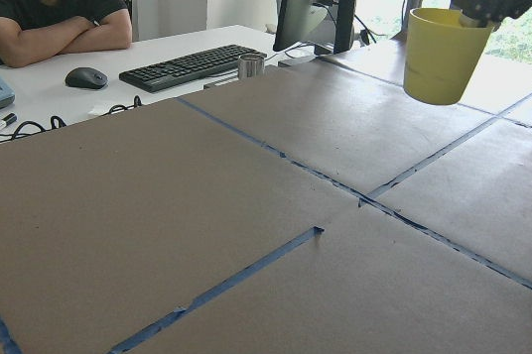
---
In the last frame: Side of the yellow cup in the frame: right.
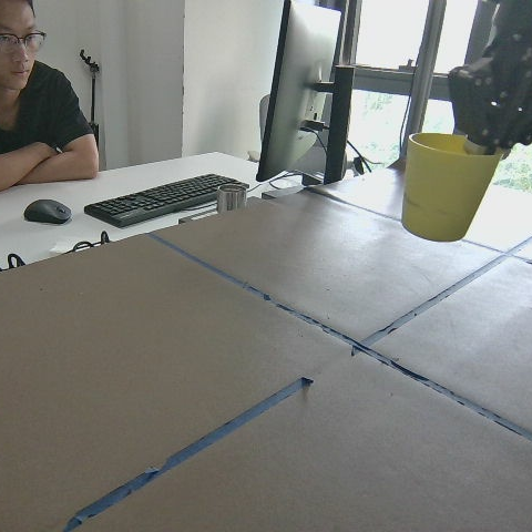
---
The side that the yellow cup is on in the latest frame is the right.
